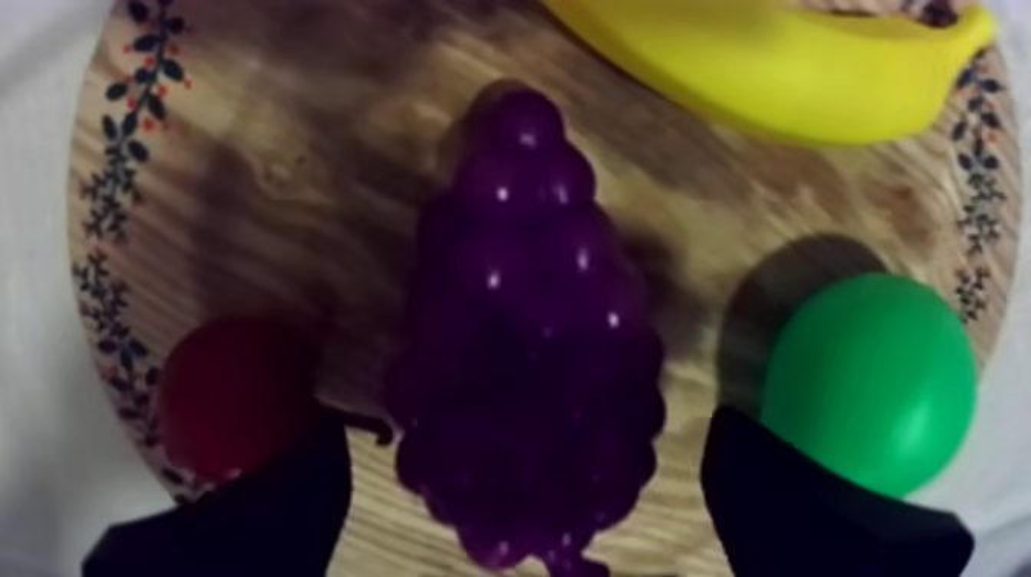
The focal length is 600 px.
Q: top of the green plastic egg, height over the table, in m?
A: Approx. 0.065 m.
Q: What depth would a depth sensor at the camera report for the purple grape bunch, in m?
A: Approx. 0.125 m.
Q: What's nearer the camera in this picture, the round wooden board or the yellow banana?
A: The yellow banana.
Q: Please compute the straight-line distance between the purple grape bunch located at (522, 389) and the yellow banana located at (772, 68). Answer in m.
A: Approx. 0.089 m.
